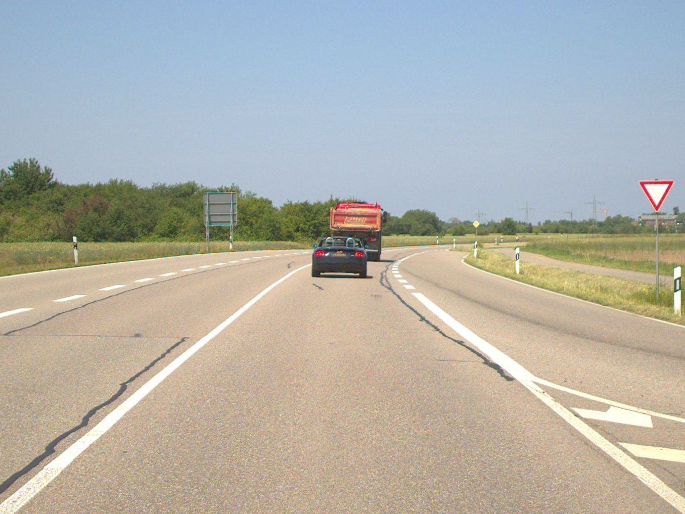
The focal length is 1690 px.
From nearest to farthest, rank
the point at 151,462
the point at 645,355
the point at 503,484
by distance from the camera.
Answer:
the point at 503,484 < the point at 151,462 < the point at 645,355

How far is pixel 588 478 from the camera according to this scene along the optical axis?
1052cm

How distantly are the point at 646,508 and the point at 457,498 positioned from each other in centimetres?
106

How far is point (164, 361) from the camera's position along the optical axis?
60.6 ft

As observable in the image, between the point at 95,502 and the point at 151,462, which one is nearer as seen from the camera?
the point at 95,502

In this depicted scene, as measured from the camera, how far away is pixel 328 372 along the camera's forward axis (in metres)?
17.6

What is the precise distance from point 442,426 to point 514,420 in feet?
2.72

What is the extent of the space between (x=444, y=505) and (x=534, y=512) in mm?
503

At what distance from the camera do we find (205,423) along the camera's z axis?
13002mm

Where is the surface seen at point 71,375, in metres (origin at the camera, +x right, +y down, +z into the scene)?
(-2.68, 1.16, 16.80)

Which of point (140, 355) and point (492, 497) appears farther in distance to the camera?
point (140, 355)

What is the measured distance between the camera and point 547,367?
1890 cm

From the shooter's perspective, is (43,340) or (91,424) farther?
(43,340)

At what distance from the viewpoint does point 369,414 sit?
13769 millimetres

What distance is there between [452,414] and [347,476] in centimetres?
362

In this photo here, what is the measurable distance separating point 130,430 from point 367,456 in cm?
211

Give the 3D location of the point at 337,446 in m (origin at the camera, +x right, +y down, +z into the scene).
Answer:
(-0.03, 1.31, 11.78)

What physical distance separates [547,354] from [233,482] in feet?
36.8

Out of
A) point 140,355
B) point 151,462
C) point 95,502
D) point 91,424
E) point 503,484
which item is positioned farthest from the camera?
point 140,355

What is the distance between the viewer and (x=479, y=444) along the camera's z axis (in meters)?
11.9

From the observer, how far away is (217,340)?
2236 centimetres

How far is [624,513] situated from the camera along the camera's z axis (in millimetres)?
9226

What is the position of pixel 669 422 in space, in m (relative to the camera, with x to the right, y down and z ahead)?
(2.66, 1.33, 13.74)
